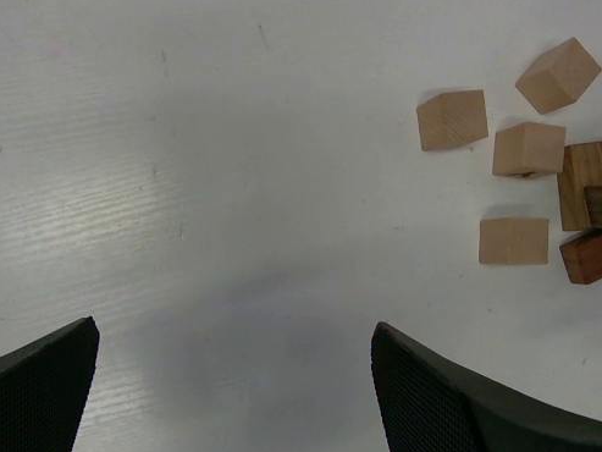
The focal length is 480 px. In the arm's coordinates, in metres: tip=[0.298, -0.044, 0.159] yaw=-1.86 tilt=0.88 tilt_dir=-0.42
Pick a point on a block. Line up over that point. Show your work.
Block: pixel (557, 80)
Spot straight below the gripper: (203, 299)
Gap right in the image ≈ 0.226 m
Gap up in the image ≈ 0.143 m
Image right, in the arm's axes = (cos(yaw), sin(yaw)) = (cos(-1.86), sin(-1.86)) = (-0.285, -0.958)
Image up, in the arm's axes = (-sin(yaw), cos(yaw)) = (0.958, -0.285)
Move = gap right · image right + gap up · image up = 0.226 · (-0.285, -0.958) + 0.143 · (0.958, -0.285) = (0.073, -0.257) m
New position = tip + move = (0.298, -0.044) + (0.073, -0.257) = (0.371, -0.301) m
Distance to move = √(0.073² + (-0.257)²) = 0.267 m
Lined up before the move (within 0.02 m)? 0.267 ≥ 0.02, so no
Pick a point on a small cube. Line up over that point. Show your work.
Small cube: pixel (529, 148)
Spot straight below the gripper: (203, 299)
Gap right in the image ≈ 0.206 m
Gap up in the image ≈ 0.098 m
Image right, in the arm's axes = (cos(yaw), sin(yaw)) = (cos(-1.86), sin(-1.86)) = (-0.285, -0.958)
Image up, in the arm's axes = (-sin(yaw), cos(yaw)) = (0.958, -0.285)
Move = gap right · image right + gap up · image up = 0.206 · (-0.285, -0.958) + 0.098 · (0.958, -0.285) = (0.035, -0.225) m
New position = tip + move = (0.298, -0.044) + (0.035, -0.225) = (0.333, -0.269) m
Distance to move = √(0.035² + (-0.225)²) = 0.228 m
Lined up before the move (within 0.02 m)? 0.228 ≥ 0.02, so no
